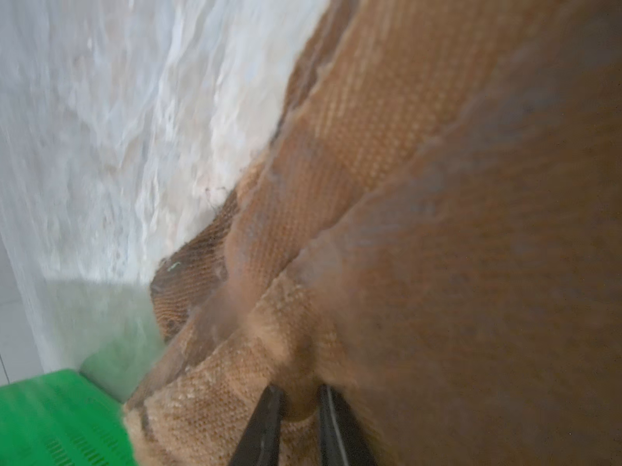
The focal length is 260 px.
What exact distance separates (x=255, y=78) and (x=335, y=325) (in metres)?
0.090

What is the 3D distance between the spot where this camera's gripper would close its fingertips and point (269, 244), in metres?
0.051

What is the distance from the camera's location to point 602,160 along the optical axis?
0.053 metres

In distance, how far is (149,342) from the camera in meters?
0.195

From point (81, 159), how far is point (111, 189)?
2.07 inches

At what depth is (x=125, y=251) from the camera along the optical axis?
0.190m

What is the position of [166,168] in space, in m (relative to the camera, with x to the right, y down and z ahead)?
(-0.080, -0.033, 0.143)

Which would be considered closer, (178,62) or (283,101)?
(283,101)

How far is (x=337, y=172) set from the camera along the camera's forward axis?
8.2 cm

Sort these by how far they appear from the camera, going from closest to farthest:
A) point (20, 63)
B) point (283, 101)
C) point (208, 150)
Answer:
point (283, 101)
point (208, 150)
point (20, 63)

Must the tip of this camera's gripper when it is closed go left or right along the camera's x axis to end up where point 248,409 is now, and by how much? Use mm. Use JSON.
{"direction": "left", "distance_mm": 22}

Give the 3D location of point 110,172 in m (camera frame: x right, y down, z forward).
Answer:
(-0.141, -0.040, 0.181)

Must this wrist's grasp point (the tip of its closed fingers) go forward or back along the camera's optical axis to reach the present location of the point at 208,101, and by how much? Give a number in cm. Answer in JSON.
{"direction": "forward", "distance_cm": 2.2}

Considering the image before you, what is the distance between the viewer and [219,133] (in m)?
0.116

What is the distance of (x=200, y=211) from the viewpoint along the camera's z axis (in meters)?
0.132

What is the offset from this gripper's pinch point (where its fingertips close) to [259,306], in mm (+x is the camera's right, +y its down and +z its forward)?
(-18, -27, 4)

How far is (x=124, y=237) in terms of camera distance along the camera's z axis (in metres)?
0.188

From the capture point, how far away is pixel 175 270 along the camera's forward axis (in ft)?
0.443

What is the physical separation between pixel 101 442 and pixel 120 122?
24.4cm

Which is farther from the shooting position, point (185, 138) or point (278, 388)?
point (185, 138)

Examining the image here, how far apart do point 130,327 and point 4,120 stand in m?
0.325

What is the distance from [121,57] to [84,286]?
223 millimetres

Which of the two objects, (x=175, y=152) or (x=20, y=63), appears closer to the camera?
(x=175, y=152)

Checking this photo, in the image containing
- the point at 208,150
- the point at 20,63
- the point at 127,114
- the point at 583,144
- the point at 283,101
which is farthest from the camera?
the point at 20,63

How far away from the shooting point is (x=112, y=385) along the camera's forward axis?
0.269m

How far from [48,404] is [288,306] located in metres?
0.350

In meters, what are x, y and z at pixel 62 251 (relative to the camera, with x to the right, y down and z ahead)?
(-0.276, 0.019, 0.281)
